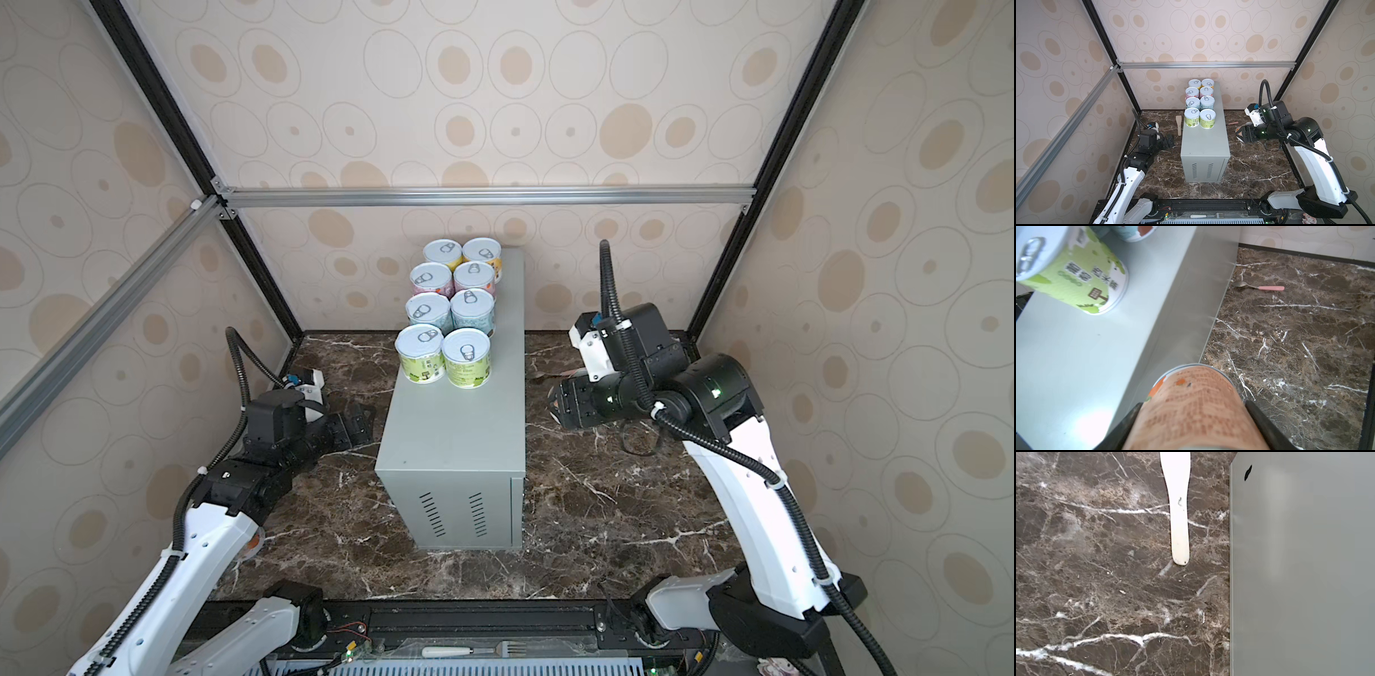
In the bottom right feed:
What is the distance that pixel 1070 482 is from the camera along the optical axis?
0.384 metres

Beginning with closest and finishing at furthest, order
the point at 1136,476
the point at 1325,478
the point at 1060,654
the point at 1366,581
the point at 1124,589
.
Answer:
the point at 1366,581
the point at 1325,478
the point at 1060,654
the point at 1124,589
the point at 1136,476

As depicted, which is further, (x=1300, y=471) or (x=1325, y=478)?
(x=1300, y=471)

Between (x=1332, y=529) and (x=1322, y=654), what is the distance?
8.5 centimetres

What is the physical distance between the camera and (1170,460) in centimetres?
45.0

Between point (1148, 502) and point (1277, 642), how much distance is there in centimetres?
25.0

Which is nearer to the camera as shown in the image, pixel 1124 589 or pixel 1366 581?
pixel 1366 581

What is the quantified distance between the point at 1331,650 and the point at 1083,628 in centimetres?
24.5

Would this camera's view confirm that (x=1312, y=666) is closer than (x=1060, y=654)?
Yes

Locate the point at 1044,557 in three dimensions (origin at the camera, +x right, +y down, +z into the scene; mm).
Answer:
(-173, -7, 334)

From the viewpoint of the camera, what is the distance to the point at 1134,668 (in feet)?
1.039

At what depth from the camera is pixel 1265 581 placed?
304 mm

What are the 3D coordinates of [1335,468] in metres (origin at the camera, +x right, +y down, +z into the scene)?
(0.109, -0.069, 0.222)

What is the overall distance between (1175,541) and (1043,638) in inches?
7.42

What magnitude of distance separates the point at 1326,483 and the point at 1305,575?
0.235 ft

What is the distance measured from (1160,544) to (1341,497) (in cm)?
23.6

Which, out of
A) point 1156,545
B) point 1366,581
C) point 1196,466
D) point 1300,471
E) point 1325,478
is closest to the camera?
point 1366,581

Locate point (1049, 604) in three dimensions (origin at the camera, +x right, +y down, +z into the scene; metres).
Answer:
(-0.158, 0.041, 0.316)

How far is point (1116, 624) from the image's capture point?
0.329m

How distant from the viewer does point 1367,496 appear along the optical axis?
187 millimetres

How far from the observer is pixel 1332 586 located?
0.206 m

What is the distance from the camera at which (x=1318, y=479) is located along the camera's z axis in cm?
24.2

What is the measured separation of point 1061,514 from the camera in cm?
36.1
